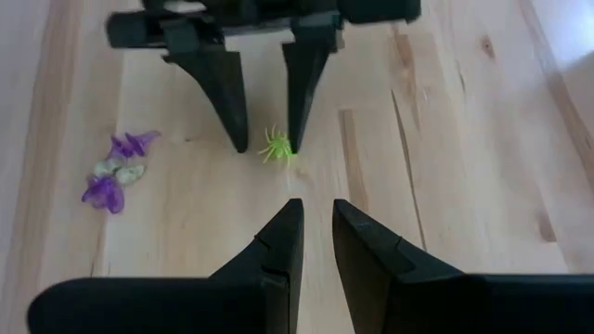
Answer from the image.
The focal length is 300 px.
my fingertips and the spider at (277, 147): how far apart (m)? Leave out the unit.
0.122
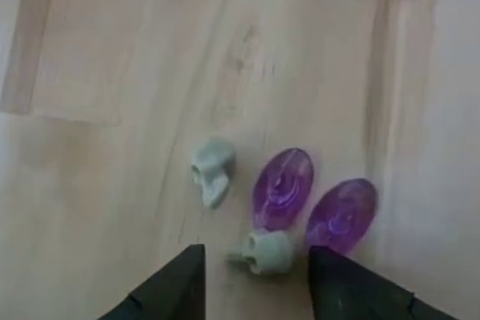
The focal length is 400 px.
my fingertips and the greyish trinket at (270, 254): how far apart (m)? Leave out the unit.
0.005
